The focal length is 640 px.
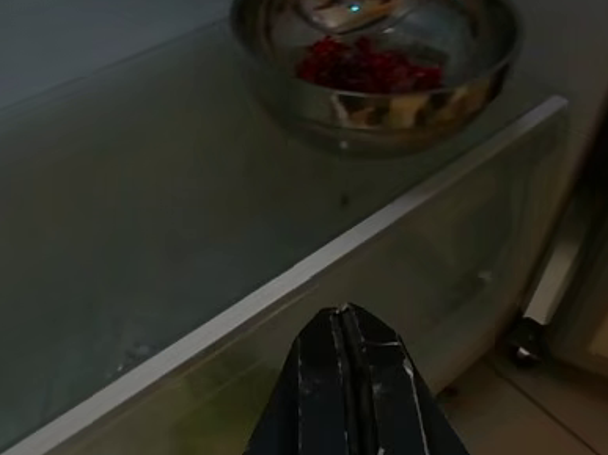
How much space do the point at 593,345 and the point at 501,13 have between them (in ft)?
1.182

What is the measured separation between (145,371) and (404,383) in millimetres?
248

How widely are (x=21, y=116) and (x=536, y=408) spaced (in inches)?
22.26

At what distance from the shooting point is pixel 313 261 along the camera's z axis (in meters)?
0.356

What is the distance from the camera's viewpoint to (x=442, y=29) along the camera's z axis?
426 millimetres

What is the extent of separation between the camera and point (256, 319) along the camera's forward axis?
33.6 centimetres

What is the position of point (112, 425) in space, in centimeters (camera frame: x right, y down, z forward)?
(-9.2, 9.5, 30.1)

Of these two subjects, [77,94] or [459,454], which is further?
[77,94]

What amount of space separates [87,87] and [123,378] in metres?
0.282

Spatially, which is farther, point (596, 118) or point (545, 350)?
point (545, 350)

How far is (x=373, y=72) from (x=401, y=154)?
75 mm

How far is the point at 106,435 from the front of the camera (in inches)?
11.90

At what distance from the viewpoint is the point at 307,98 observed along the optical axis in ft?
1.140

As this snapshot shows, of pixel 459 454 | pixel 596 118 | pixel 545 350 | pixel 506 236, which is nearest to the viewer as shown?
pixel 459 454

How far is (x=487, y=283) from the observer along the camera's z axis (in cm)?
61.8

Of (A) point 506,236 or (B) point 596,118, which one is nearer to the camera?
(B) point 596,118

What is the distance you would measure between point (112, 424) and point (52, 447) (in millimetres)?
30

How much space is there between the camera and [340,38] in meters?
0.442

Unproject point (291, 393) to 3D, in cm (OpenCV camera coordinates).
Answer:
(-0.2, 2.2, 8.3)

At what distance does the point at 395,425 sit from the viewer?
76 millimetres

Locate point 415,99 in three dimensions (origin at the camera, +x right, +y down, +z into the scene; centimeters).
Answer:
(5.8, -6.7, 33.9)

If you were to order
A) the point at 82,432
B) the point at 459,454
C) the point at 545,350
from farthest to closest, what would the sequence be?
the point at 545,350, the point at 82,432, the point at 459,454

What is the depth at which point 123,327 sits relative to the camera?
0.518 m
